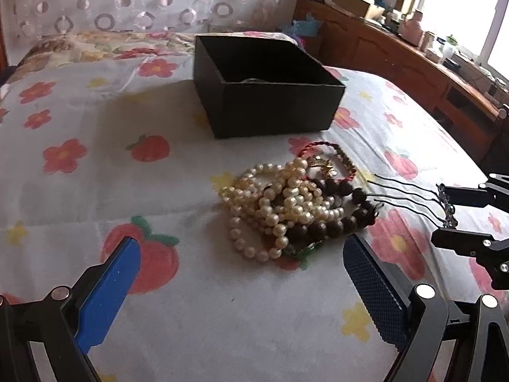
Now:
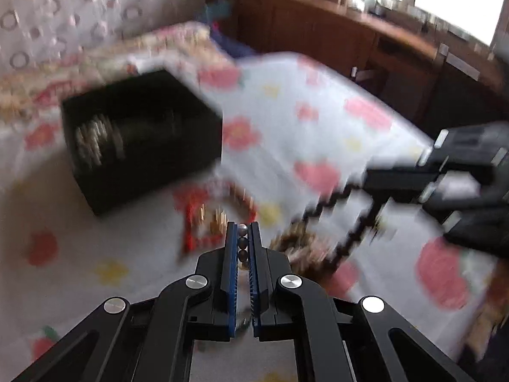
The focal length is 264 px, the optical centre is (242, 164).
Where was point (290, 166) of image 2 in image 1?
[381, 152]
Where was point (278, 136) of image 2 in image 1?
[372, 128]
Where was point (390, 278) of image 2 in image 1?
[451, 257]
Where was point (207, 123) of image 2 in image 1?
[334, 89]
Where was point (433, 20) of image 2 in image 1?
[502, 81]
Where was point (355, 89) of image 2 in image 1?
[430, 118]
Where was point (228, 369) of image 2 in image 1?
[324, 291]
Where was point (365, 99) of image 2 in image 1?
[438, 127]
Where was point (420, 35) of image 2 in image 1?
[487, 93]
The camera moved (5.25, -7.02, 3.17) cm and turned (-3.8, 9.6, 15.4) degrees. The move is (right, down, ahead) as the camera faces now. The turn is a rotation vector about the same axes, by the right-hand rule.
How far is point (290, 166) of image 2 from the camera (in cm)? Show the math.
In image 1: (381, 152)
Lens distortion: too large to triangulate
Depth ≈ 25.7 cm
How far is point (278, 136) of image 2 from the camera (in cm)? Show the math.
In image 1: (372, 128)
Lens distortion: too large to triangulate
Depth ≈ 28.9 cm
